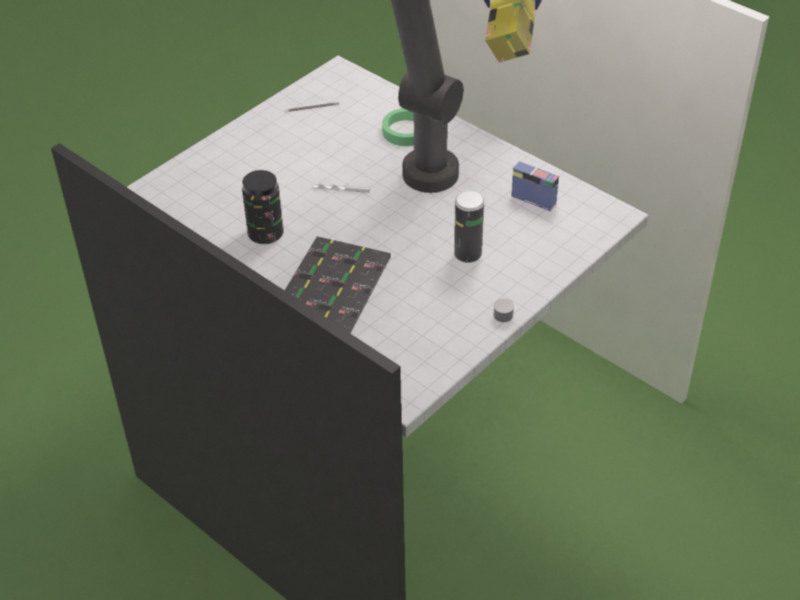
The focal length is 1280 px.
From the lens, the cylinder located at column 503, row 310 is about 2.24 m away.
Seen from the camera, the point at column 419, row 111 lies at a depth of 2.39 m.
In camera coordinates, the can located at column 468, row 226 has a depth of 2.29 m.
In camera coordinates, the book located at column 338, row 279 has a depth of 2.32 m.
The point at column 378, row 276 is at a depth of 2.32 m.
